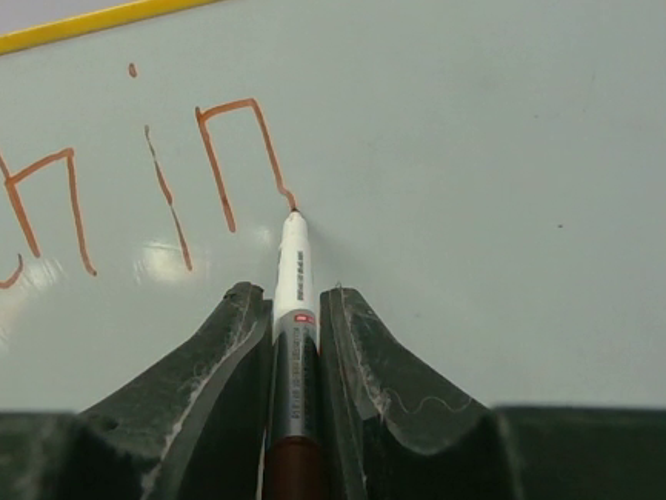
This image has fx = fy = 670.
Now find how far the spot at pixel (159, 382) is from the spot at pixel (623, 88). [inches] A rough figure will do. Answer in JSON.
Answer: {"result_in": 7}
Which is closer to where the photo was taken from, the spot at pixel (300, 368) or the spot at pixel (471, 176)? Answer in JSON.
Answer: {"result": "spot at pixel (300, 368)"}
which of the spot at pixel (159, 382) and the spot at pixel (39, 97) does the camera see from farther away
Answer in JSON.
Answer: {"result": "spot at pixel (39, 97)"}
Along the viewing direction, how far away is the spot at pixel (222, 214)? [inches] A rough figure will do. Answer in JSON.
Answer: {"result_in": 9}
Checking: how far is the spot at pixel (222, 214) from the spot at pixel (300, 368)? [inches] A rough figure will do. Answer in JSON.
Answer: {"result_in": 5}
distance from camera to the spot at pixel (623, 88)? [inches] A rough figure will do. Answer in JSON.
Answer: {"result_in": 9}
How far apart are the spot at pixel (506, 14) and the spot at pixel (471, 176) in real space, point to point? [inches] A rough figure will do. Answer in JSON.
Answer: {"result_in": 2}
Depth estimate for the spot at pixel (506, 14), please. [inches] A rough figure will do. Answer in JSON.
Answer: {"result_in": 8}
